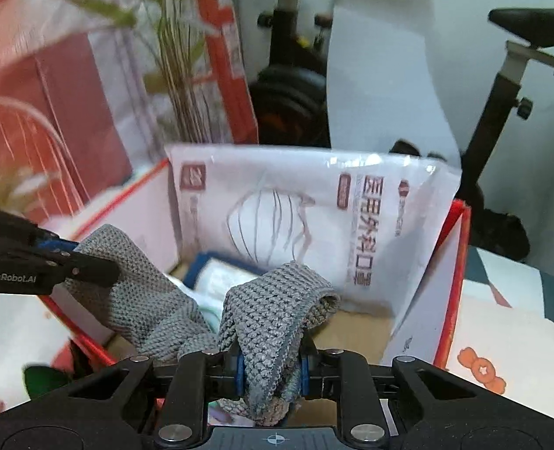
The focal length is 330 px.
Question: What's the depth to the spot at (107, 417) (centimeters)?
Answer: approx. 5.7 centimeters

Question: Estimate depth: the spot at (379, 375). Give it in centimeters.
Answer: approx. 9.0 centimeters

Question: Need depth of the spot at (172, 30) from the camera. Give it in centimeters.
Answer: approx. 57.0 centimeters

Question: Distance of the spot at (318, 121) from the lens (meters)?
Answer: approx. 0.858 meters

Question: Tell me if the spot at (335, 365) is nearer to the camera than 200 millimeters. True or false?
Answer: true

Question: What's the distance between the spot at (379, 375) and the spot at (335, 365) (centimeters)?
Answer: approx. 1.6 centimeters

